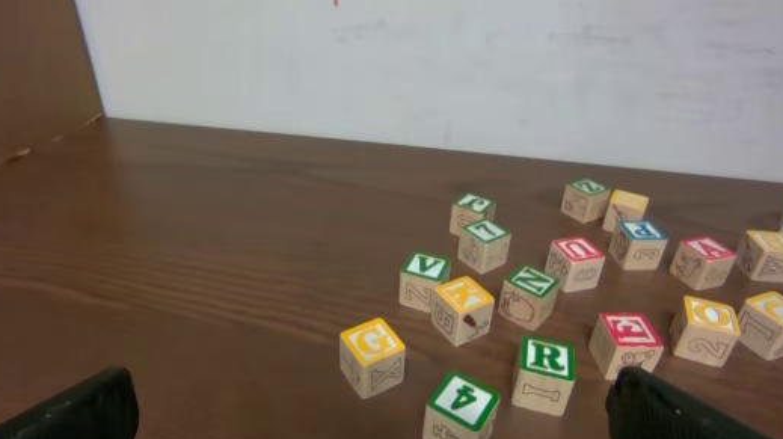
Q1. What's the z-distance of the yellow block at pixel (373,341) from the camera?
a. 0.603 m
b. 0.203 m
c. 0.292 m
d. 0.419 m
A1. c.

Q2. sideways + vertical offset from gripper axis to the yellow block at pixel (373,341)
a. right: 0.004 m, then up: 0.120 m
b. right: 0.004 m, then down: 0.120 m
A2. b.

